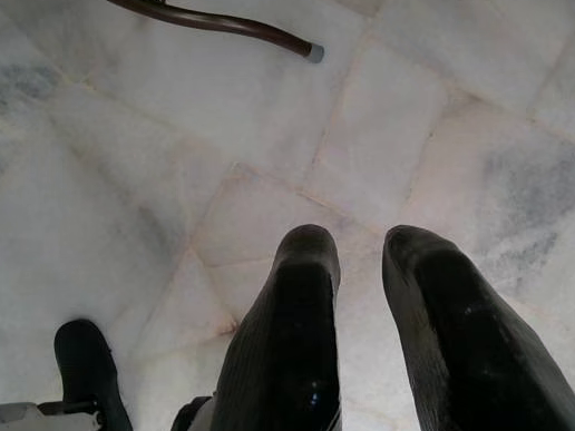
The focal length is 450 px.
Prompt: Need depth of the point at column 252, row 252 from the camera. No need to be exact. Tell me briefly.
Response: Depth: 656 mm.

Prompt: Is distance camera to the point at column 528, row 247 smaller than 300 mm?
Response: no

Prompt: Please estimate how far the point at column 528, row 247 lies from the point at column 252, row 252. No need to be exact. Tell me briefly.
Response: About 400 mm.

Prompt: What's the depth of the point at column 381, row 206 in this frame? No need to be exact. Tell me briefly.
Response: 649 mm.

